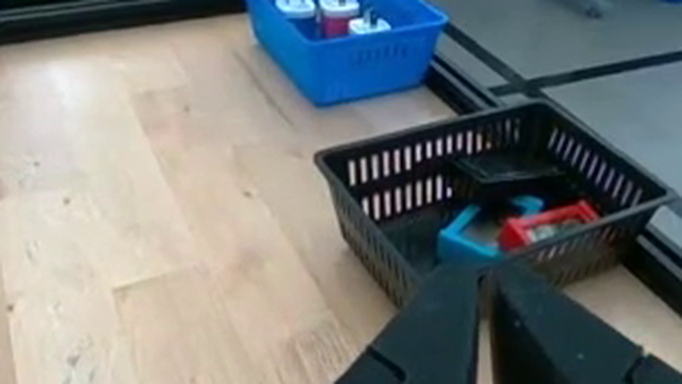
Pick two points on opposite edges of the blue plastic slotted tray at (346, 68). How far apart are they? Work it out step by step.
Actual size ≈ 13.3 cm
Opposite edges: (261, 41), (431, 7)
Size in pixels = sqrt((431 - 261)^2 + (41 - 7)^2) = 173 px
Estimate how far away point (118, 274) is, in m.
0.371
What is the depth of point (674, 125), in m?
2.246
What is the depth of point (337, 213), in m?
0.388
